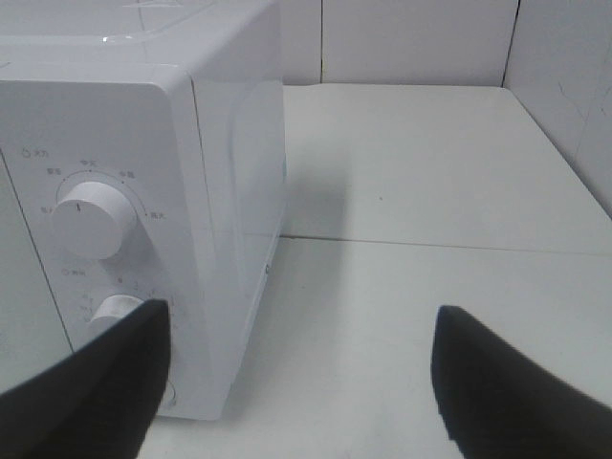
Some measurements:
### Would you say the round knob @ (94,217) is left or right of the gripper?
left

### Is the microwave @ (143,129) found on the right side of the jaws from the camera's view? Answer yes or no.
no

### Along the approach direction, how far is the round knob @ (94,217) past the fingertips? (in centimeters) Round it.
12

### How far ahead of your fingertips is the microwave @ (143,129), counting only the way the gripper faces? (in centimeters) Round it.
12

